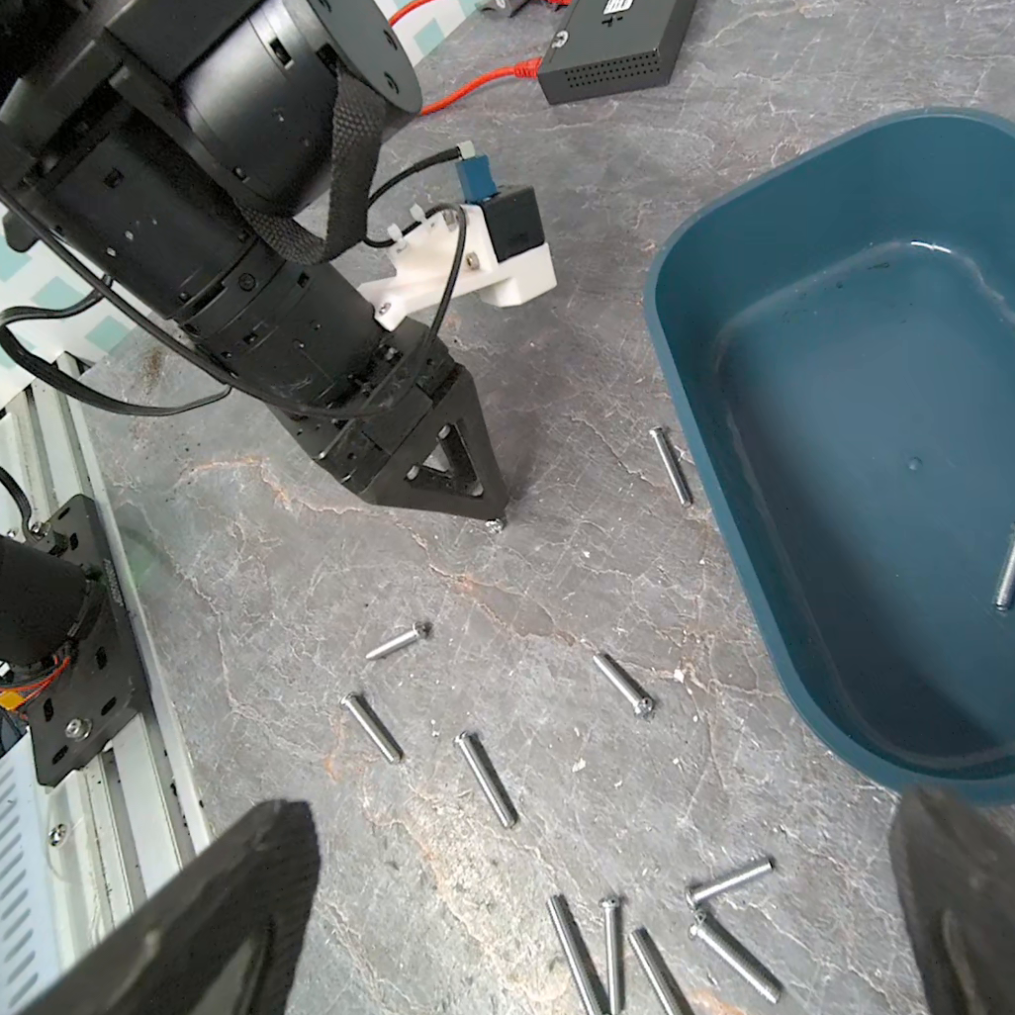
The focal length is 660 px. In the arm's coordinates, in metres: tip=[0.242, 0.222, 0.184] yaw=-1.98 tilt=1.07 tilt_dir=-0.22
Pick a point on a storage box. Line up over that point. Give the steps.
Storage box: at (902, 411)
Where the gripper would land: (773, 900)
Error right in the image: about 0.082 m
Error up in the image: about 0.176 m
Image right, in the arm's axes = (cos(yaw), sin(yaw)) = (cos(-1.98), sin(-1.98)) = (-0.398, -0.917)
Image up, in the arm's axes = (-sin(yaw), cos(yaw)) = (0.917, -0.398)
Move = error right * image right + error up * image up = 0.082 * (-0.398, -0.917) + 0.176 * (0.917, -0.398) = (0.129, -0.145) m
New position = tip + move = (0.242, 0.222) + (0.129, -0.145) = (0.371, 0.077) m
Distance to move = sqrt(0.129^2 + (-0.145)^2) = 0.194 m
Lined up already (within 0.02 m)? 0.194 >= 0.02, so no
